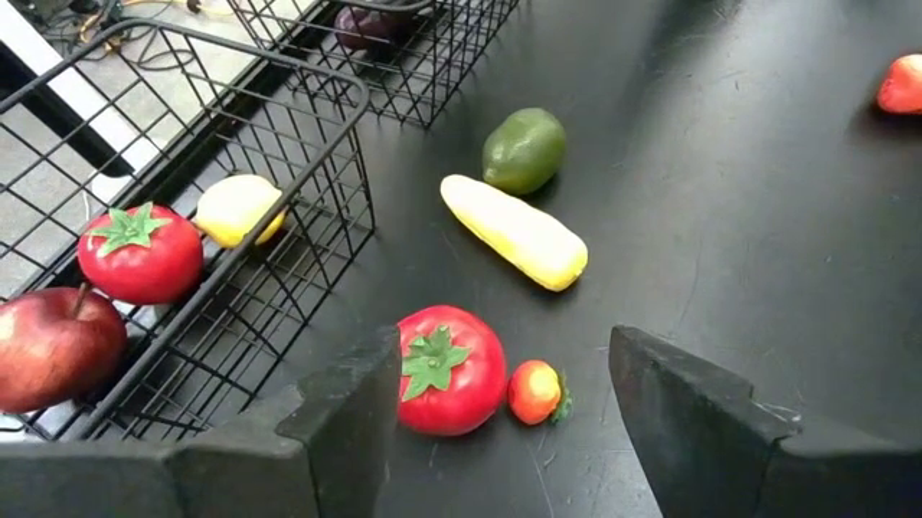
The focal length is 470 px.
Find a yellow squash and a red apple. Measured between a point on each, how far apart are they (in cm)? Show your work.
Yellow squash: pixel (536, 243), depth ≈ 29.6 cm
Red apple: pixel (62, 346), depth ≈ 27.1 cm
Difference in the image plane ≈ 28.8 cm
Depth difference = 29.6 - 27.1 = 2.5 cm
Total distance = √(difference in the image plane² + depth difference²) = √(28.8² + 2.5²) = 28.9 cm
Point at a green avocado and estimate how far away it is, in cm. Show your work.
Position in the image: (526, 144)
Opposite edges: (491, 185), (556, 120)
Apparent span = √((556 - 491)² + (185 - 120)²) = 92 px
Physical span ≈ 6.9 cm
Depth = focal length × physical span / apparent span = 470 × 6.9 / 92 = 35.2 cm
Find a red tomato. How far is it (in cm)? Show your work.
Position in the image: (453, 382)
Opposite edges: (452, 307), (452, 435)
Apparent span = 435 - 307 = 128 px
Physical span ≈ 6.6 cm
Depth = focal length × physical span / apparent span = 470 × 6.6 / 128 = 24.2 cm
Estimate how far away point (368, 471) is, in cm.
8.1
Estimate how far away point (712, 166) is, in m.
0.356
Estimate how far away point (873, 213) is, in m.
0.321
